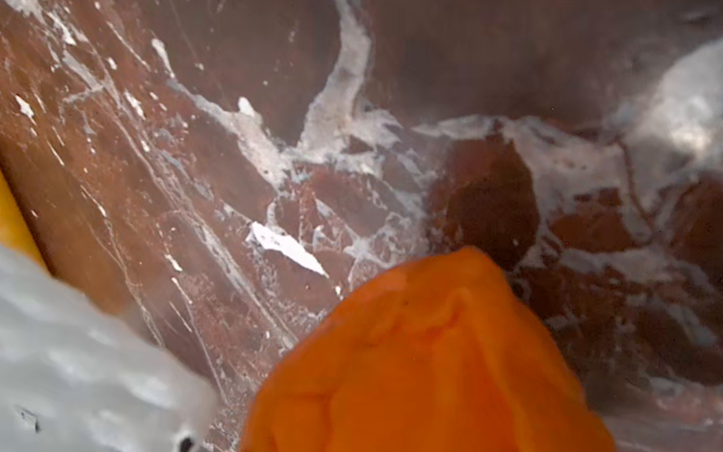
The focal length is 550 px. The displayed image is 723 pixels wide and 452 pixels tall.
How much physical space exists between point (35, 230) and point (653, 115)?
309mm

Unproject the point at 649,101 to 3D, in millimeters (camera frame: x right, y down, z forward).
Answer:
(43, -17, 78)

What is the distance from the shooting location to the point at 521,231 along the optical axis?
107 mm

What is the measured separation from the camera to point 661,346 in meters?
0.102

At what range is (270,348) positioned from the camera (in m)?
0.210

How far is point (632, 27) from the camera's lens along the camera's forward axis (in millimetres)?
73

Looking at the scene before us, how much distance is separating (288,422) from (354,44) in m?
0.064

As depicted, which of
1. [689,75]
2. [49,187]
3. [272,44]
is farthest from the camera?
[49,187]

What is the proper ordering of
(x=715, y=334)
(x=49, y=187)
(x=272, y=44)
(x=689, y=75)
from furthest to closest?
1. (x=49, y=187)
2. (x=272, y=44)
3. (x=715, y=334)
4. (x=689, y=75)

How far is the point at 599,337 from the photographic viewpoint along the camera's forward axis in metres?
0.110

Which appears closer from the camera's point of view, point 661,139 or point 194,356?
point 661,139

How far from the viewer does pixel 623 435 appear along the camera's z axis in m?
0.121

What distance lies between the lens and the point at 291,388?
0.314 ft

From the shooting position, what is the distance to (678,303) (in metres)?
0.094

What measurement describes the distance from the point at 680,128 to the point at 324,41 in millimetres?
68

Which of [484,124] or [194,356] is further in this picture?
[194,356]

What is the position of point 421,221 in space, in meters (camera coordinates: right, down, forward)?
(0.014, -0.001, 0.123)

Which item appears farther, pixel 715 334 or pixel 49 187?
pixel 49 187

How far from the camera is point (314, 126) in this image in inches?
5.00

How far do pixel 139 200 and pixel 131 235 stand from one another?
0.029m

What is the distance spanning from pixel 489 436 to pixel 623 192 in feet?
0.139

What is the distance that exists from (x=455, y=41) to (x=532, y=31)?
14 mm

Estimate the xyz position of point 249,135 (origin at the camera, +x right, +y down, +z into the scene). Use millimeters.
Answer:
(-28, -22, 144)
